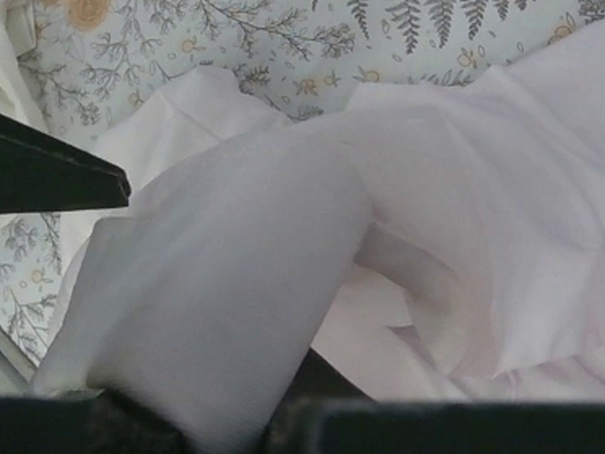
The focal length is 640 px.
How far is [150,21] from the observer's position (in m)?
0.455

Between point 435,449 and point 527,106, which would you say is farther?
point 527,106

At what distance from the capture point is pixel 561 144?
1.143 feet

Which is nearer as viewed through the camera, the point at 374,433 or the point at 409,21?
the point at 374,433

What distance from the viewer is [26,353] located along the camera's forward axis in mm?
454

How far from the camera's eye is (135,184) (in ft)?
1.407

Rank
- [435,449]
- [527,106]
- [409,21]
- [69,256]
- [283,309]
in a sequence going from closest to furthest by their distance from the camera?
[435,449], [283,309], [527,106], [409,21], [69,256]

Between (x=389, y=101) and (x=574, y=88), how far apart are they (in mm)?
103

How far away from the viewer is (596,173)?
1.123ft

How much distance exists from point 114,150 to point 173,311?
38.6cm

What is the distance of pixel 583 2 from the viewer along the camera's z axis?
37.9cm

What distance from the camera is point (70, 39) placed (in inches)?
18.60

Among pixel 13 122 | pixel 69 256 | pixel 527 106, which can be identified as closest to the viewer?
pixel 13 122

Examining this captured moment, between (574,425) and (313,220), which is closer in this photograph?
(574,425)

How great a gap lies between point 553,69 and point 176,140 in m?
0.234

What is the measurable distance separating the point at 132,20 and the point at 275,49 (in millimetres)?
118

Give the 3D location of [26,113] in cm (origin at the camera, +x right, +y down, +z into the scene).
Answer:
(-20.5, -8.5, 45.3)

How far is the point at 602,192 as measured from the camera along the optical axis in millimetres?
339

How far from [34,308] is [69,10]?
231 millimetres

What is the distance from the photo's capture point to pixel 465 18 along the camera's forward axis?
396 mm

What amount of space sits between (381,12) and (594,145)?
0.497ft

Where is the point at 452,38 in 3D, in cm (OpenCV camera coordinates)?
(9.2, -11.6, 39.6)

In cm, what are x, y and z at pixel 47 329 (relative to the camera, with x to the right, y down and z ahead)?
(-18.6, 7.5, 45.1)
